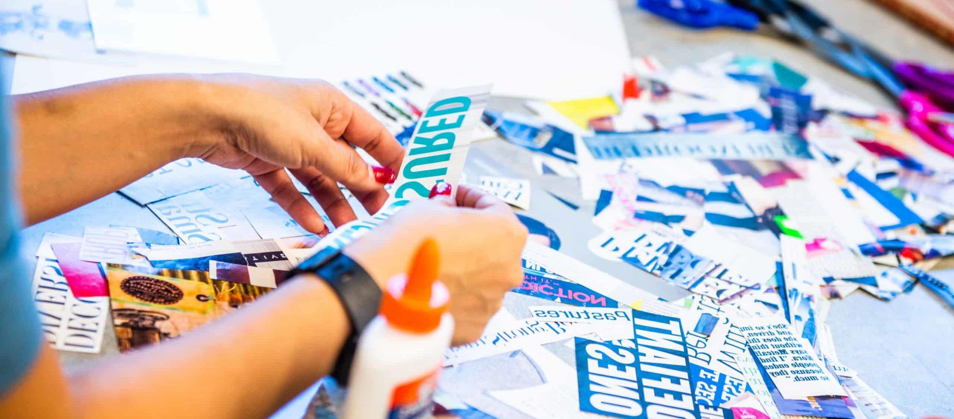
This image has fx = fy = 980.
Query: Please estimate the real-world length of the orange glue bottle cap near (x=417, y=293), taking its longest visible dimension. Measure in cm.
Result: close to 3.7 cm
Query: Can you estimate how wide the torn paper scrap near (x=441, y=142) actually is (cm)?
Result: Maybe 3.3 cm.
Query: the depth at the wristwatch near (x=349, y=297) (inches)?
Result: Somewhere near 16.4 in.
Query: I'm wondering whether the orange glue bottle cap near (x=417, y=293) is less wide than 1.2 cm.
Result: no
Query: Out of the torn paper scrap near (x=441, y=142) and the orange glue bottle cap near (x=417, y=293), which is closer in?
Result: That would be the orange glue bottle cap.
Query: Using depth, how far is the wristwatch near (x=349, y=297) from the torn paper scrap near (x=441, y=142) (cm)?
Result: About 15.9 cm.
